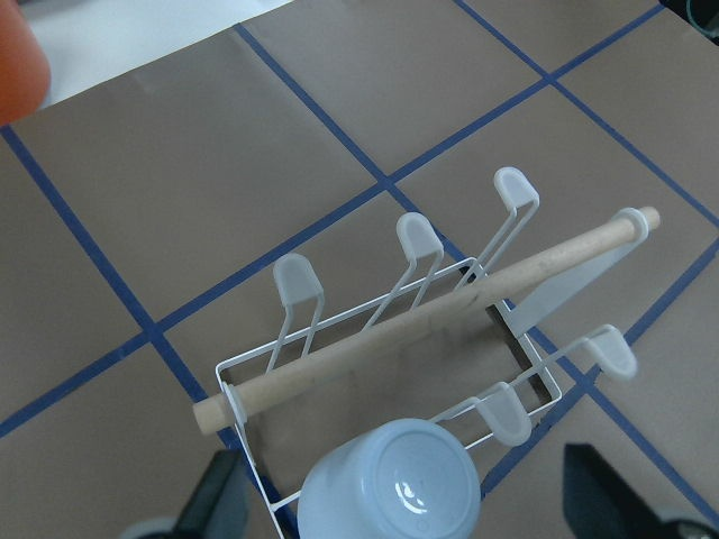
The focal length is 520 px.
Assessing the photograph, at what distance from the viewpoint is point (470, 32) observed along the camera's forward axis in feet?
1.908

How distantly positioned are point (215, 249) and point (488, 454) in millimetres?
264

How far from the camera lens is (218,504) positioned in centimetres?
12.0

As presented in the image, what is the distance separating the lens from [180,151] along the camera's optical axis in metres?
0.464

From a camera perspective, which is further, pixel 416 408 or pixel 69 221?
pixel 69 221

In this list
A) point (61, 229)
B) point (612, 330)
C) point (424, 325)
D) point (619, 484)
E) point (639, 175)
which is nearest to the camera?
point (619, 484)

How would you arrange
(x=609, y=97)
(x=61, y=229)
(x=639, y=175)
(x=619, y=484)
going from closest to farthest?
1. (x=619, y=484)
2. (x=61, y=229)
3. (x=639, y=175)
4. (x=609, y=97)

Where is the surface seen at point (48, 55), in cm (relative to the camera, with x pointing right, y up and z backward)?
(-31.4, 21.5, -52.1)

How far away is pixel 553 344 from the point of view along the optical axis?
1.404 ft

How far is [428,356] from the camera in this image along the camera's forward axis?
0.409 metres

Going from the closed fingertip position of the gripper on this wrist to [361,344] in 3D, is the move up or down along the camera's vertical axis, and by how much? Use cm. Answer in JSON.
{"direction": "up", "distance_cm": 2.6}

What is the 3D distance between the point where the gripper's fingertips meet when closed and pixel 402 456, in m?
0.059

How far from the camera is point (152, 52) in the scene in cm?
53.3

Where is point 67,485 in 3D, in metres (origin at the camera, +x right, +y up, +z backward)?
(-0.192, -0.141, -0.340)

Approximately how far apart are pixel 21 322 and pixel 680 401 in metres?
0.512

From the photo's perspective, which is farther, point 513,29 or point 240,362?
point 513,29

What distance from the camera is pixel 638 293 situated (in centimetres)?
46.0

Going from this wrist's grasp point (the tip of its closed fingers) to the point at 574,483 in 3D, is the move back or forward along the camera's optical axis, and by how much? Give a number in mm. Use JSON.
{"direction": "back", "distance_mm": 23}

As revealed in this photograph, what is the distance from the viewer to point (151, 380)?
1.232 feet

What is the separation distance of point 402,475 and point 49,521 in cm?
25.6

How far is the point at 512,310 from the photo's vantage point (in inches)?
16.38

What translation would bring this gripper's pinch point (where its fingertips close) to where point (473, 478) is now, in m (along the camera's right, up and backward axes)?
(0.034, -0.029, -0.056)

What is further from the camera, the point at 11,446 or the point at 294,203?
the point at 294,203

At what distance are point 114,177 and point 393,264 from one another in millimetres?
248

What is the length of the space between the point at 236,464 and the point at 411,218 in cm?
16.7

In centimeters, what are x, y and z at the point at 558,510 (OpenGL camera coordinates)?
(14.1, -17.2, -37.2)
